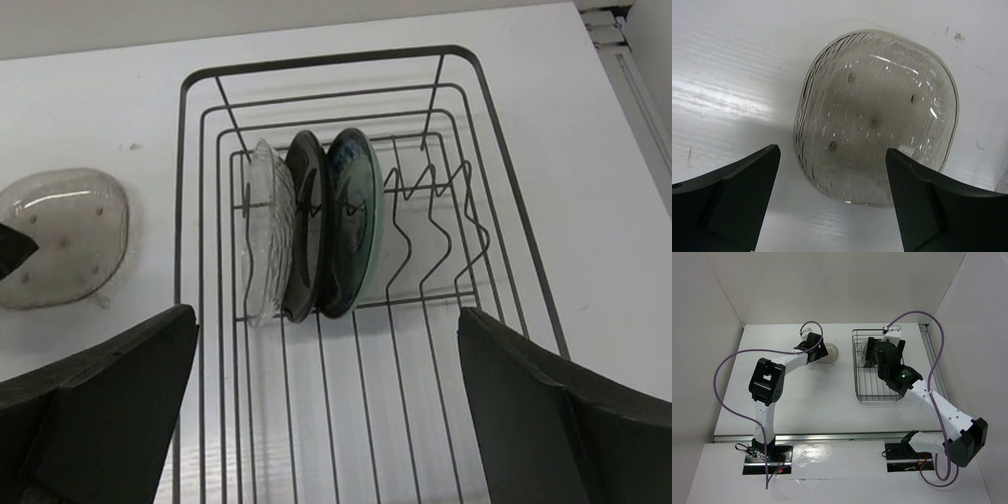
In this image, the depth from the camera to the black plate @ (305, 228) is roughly 36.2 cm.
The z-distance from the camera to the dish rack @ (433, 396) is 40.5 cm.
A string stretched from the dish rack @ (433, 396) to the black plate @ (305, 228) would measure 17.8 cm.
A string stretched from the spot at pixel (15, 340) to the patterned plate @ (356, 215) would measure 32.7 cm.
